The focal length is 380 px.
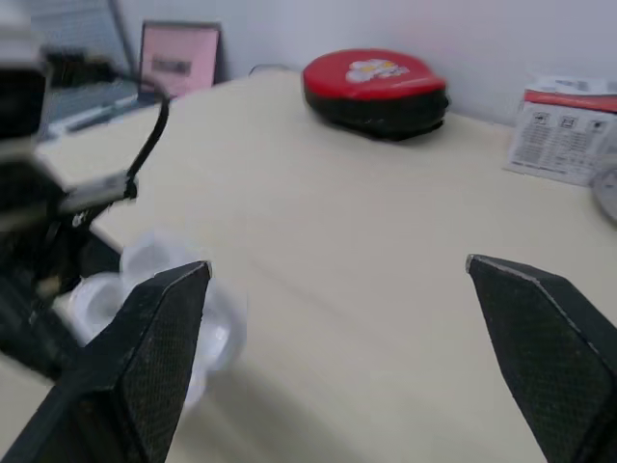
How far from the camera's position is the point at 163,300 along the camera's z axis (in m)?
0.073

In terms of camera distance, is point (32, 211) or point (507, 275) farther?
point (32, 211)

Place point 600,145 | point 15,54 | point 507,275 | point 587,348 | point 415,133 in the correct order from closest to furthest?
point 587,348 → point 507,275 → point 15,54 → point 600,145 → point 415,133

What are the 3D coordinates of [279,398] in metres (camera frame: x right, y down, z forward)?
(-0.021, 0.109, 0.243)

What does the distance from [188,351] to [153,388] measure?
0.063 ft

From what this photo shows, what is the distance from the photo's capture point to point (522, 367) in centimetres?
7.8

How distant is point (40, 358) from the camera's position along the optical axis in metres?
0.111

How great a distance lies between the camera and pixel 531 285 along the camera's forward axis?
0.246ft

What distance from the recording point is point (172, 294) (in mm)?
77

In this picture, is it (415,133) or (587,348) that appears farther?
(415,133)

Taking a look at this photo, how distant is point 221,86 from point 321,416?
0.719m

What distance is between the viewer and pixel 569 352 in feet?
0.209

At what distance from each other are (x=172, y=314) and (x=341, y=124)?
21.67 inches

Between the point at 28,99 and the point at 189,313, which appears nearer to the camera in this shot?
the point at 189,313

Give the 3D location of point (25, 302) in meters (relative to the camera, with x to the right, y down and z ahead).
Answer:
(-0.095, 0.023, 0.123)

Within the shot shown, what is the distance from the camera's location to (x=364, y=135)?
56.4 cm

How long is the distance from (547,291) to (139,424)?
7.7cm

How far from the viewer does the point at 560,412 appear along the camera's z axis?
0.066 meters

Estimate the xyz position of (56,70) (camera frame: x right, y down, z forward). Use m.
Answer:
(-0.112, -0.071, 0.163)

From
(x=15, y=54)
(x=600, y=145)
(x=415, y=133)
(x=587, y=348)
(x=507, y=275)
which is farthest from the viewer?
(x=415, y=133)

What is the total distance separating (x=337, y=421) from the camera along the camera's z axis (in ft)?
0.755

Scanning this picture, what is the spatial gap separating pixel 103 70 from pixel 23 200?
0.071 metres
